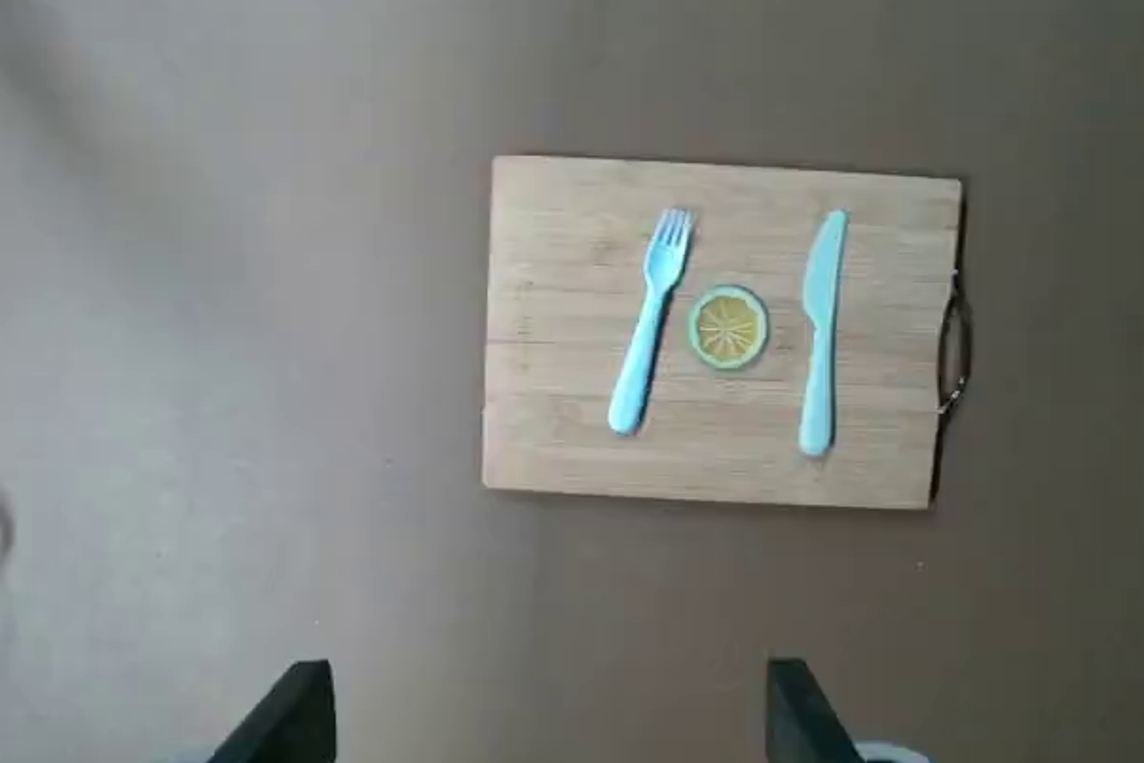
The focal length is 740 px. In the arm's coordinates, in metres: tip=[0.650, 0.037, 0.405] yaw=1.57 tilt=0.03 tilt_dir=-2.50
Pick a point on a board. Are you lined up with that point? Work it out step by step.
Board: pixel (554, 409)
Going straight down, the gripper lands at: (595, 433)
Gap right in the picture ≈ -0.030 m
Gap up in the picture ≈ 0.018 m
Picture right, in the arm's axes = (cos(yaw), sin(yaw)) = (cos(1.57), sin(1.57)) = (0.001, 1.000)
Picture up, in the arm's axes = (-sin(yaw), cos(yaw)) = (-1.000, 0.001)
Move = gap right × picture right + gap up × picture up = -0.030 × (0.001, 1.000) + 0.018 × (-1.000, 0.001) = (-0.018, -0.030) m
Goal = tip + move = (0.650, 0.037) + (-0.018, -0.030) = (0.632, 0.007) m
Length of the move = √((-0.018)² + (-0.030)²) = 0.035 m
Lined up (within 0.02 m)? 0.035 ≥ 0.02, so no
